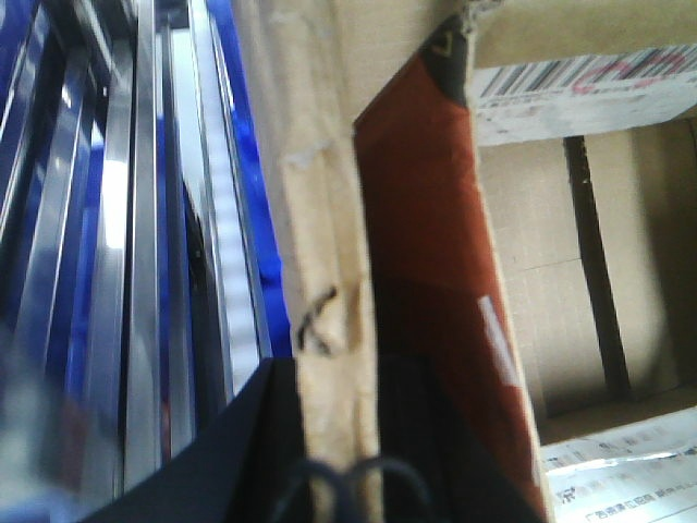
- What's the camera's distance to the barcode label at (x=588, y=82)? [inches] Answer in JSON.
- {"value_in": 7.5}
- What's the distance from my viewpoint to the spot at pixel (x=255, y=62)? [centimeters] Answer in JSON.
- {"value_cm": 8.2}
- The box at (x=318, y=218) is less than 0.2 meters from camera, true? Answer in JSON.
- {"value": true}
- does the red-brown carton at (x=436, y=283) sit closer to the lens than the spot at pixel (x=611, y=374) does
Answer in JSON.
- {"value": true}
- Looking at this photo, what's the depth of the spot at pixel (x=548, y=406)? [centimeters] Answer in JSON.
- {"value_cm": 26.5}
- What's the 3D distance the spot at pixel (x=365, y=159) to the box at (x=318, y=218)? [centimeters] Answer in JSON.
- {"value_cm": 7.8}
